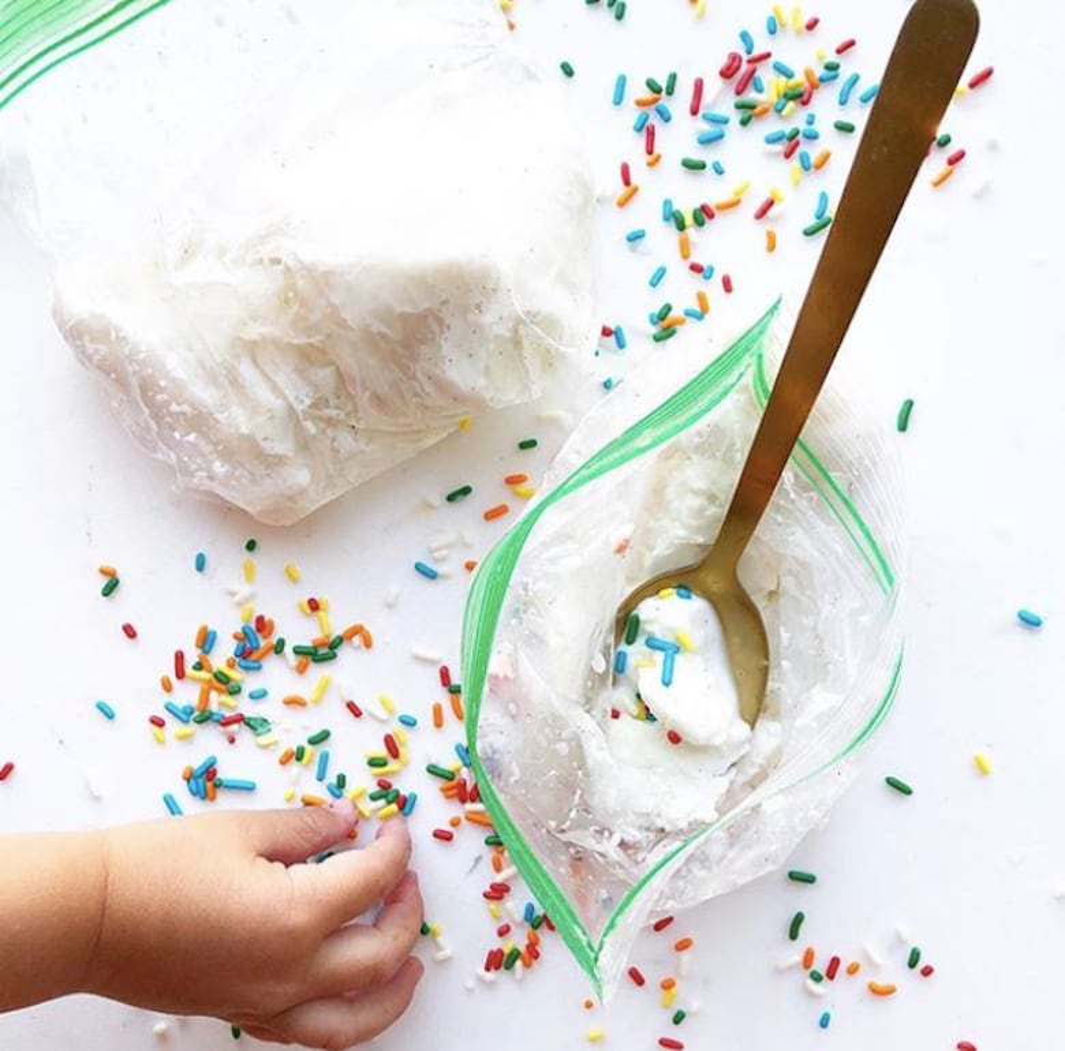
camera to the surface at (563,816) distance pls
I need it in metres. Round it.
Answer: 0.52 meters.
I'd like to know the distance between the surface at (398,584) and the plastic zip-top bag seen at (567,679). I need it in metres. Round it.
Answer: 0.05 meters.
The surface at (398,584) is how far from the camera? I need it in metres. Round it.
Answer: 0.55 meters.
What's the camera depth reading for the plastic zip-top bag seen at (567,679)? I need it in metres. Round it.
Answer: 0.52 meters.
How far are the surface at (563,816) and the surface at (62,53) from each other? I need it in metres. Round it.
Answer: 0.22 meters.
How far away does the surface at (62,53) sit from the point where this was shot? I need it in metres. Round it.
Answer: 0.54 meters.
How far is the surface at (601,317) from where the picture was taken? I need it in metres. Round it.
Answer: 0.55 meters.
